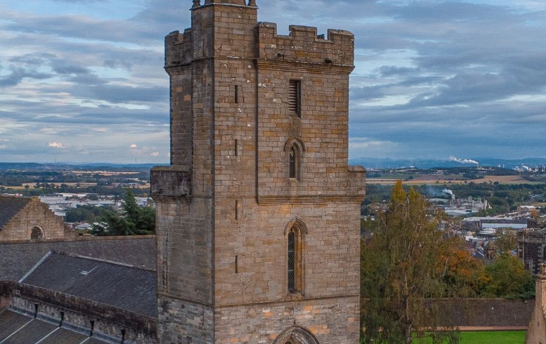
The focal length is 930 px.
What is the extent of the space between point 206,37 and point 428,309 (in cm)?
2466

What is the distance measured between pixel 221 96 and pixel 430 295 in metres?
28.0

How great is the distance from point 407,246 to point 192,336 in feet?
64.1

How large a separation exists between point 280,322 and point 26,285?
1670 cm

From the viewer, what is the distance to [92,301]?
115 ft

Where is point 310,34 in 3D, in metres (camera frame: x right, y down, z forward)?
(1.16, -4.24, 29.07)

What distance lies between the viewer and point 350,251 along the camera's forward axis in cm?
2999

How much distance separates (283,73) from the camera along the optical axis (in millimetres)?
28633

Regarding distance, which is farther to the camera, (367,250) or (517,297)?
(517,297)

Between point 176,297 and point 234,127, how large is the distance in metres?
5.73

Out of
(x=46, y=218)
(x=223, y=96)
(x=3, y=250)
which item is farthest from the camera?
(x=46, y=218)

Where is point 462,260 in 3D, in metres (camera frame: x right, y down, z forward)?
(14.32, 6.64, 69.16)

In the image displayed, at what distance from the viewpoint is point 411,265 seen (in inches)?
1793

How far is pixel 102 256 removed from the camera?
151ft

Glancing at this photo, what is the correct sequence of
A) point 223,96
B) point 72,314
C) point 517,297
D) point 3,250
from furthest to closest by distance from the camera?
1. point 517,297
2. point 3,250
3. point 72,314
4. point 223,96

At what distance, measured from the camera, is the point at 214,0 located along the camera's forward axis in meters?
28.0

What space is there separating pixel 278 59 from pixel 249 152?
295cm

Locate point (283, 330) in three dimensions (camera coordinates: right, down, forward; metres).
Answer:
(0.32, 4.91, 28.62)

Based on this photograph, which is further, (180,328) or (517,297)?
(517,297)

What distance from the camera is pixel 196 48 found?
28242 millimetres

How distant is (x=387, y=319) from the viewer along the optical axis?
45650 mm

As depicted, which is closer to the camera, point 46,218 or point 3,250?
point 3,250

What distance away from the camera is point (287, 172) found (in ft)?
94.1
